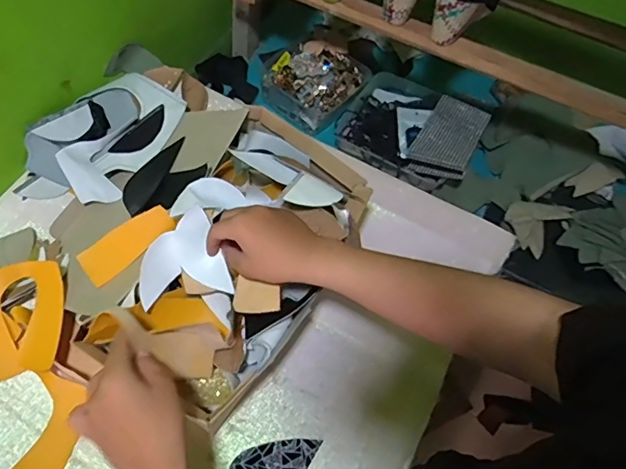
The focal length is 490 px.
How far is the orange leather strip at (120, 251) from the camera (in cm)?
53.0
